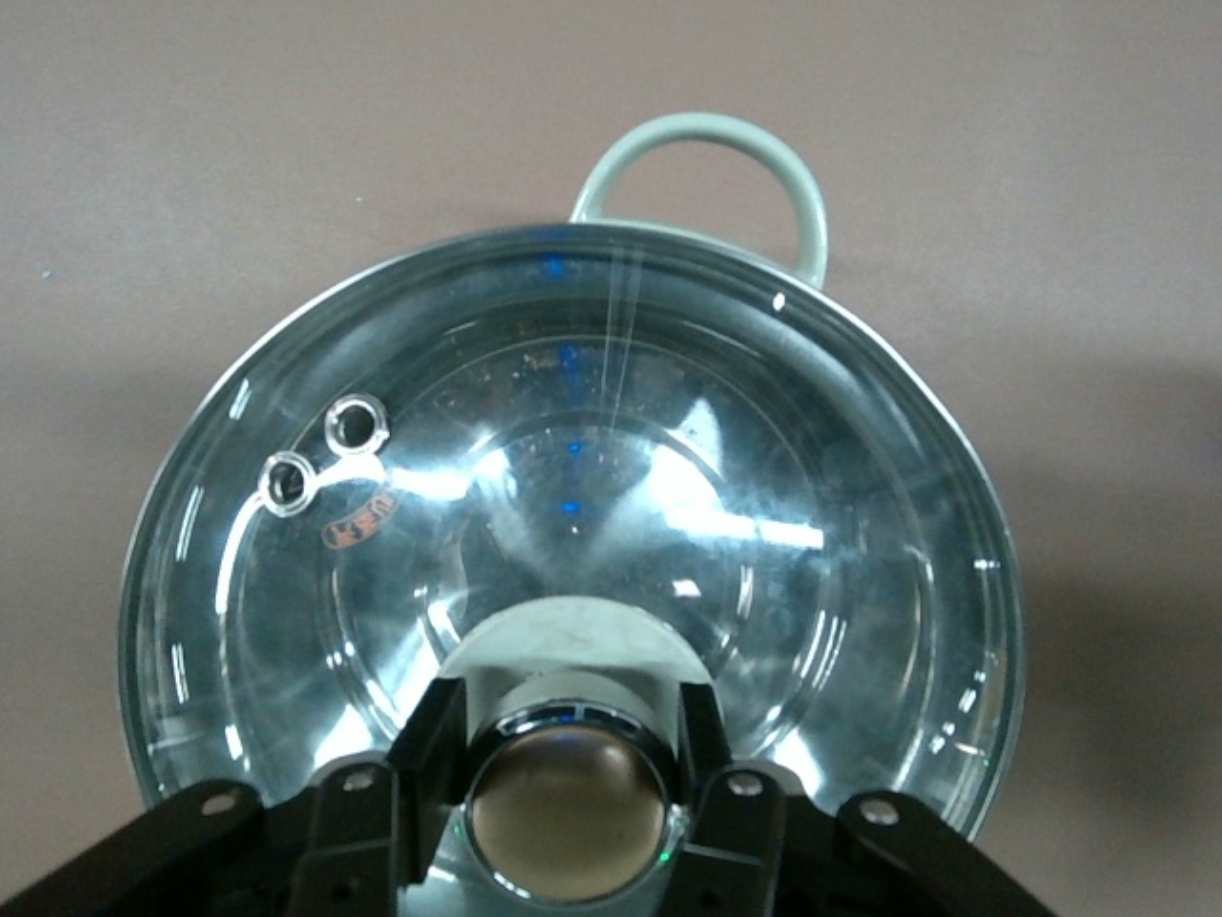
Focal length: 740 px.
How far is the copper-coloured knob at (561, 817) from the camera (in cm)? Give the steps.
Real size: about 3.6 cm
Endpoints: (482, 857), (650, 773)
Size in the image = sqrt((650 - 482)^2 + (857 - 773)^2) = 188 px
Depth = focal length * real size / size in the image = 740 * 3.6 / 188 = 14.2 cm
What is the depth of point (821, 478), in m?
0.21
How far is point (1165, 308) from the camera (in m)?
0.33
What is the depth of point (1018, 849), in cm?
35.8
